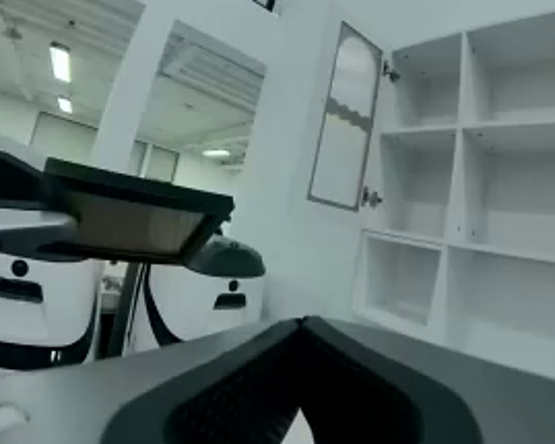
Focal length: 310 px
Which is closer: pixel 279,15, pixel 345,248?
Pixel 345,248.

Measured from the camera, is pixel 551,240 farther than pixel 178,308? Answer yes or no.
No.

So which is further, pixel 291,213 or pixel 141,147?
Pixel 141,147.

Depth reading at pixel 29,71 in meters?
About 3.68 m.

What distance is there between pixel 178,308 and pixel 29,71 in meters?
About 4.77 m.

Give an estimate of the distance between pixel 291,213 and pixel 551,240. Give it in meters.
About 0.73 m.

